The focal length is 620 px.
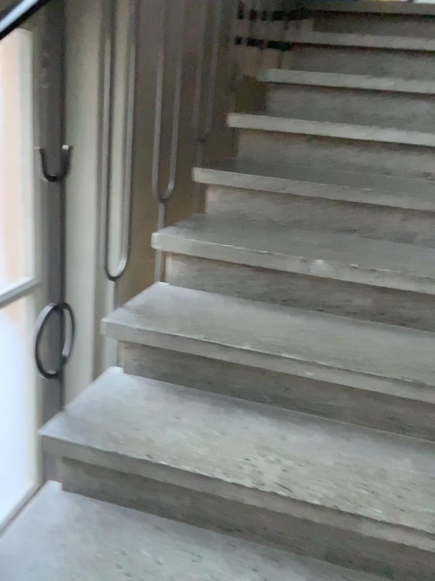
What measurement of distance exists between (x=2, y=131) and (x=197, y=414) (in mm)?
1246

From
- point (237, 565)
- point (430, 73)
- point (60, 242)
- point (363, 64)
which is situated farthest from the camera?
point (363, 64)

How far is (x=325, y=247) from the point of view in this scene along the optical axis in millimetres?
1790

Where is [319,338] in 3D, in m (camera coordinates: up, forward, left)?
(-0.12, 1.56, -0.26)

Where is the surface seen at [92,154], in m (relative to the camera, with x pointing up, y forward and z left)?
(0.48, 2.17, 0.44)

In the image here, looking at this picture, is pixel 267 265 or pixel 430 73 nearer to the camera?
pixel 267 265

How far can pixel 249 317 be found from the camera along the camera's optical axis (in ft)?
5.51

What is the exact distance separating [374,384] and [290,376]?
20 centimetres

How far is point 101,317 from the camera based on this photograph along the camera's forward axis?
232cm

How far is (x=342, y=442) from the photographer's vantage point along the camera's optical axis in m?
1.42

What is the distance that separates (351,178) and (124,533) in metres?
1.39

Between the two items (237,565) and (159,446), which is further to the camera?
(159,446)

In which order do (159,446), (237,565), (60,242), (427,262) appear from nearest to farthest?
(237,565), (159,446), (427,262), (60,242)

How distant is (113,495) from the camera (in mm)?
1391

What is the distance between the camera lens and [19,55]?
196 centimetres

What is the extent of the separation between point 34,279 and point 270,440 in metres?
0.69

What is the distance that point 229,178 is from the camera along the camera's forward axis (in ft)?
6.81

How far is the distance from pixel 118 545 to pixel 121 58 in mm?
1649

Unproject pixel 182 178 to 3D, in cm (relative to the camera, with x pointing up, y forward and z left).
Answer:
(55, 304, 17)

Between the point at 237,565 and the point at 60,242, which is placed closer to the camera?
the point at 237,565

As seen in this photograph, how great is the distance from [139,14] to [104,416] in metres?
1.50

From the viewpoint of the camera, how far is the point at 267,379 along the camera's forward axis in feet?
5.04

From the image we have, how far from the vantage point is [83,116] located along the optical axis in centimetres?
214
